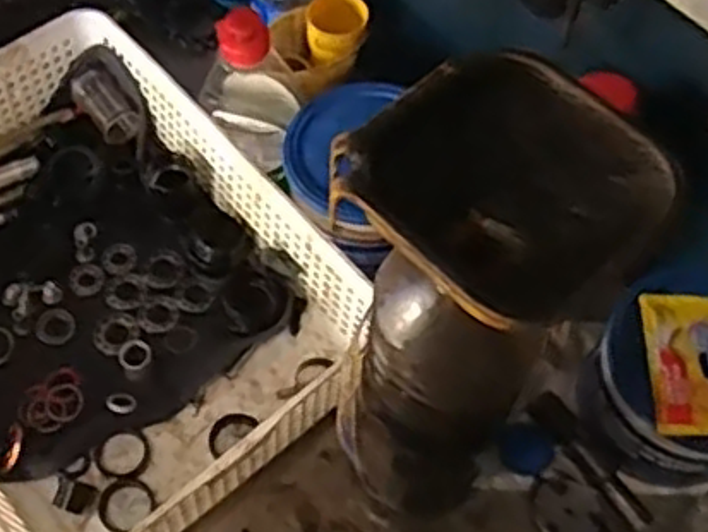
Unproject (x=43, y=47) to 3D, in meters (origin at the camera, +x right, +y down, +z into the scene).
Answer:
(-0.218, -0.154, 0.664)

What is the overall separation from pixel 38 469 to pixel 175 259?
0.166m

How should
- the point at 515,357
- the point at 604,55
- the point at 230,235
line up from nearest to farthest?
the point at 515,357 → the point at 604,55 → the point at 230,235

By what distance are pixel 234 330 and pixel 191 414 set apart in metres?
0.063

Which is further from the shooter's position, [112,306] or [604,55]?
[112,306]

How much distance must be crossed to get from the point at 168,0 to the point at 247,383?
321mm

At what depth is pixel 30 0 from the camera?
0.716 metres

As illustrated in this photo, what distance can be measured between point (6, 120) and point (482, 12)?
1.113 ft

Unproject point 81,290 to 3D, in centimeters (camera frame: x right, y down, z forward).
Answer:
(-18.2, 1.7, 63.6)

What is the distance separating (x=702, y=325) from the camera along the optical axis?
21.55 inches

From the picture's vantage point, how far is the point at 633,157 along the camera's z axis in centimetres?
34.3

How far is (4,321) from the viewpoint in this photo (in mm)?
617

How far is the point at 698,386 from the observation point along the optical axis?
0.531 m

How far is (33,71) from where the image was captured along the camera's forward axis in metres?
0.669

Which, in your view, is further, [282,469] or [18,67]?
[18,67]

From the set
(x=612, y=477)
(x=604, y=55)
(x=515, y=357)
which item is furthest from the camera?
(x=612, y=477)

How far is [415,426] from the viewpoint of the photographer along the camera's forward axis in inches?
18.35

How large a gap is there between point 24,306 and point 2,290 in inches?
0.72

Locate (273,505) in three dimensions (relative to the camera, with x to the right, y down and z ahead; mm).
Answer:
(-49, 145, 589)

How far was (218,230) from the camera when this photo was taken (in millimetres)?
652

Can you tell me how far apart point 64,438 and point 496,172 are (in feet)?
1.122

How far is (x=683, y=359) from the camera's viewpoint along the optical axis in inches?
21.18
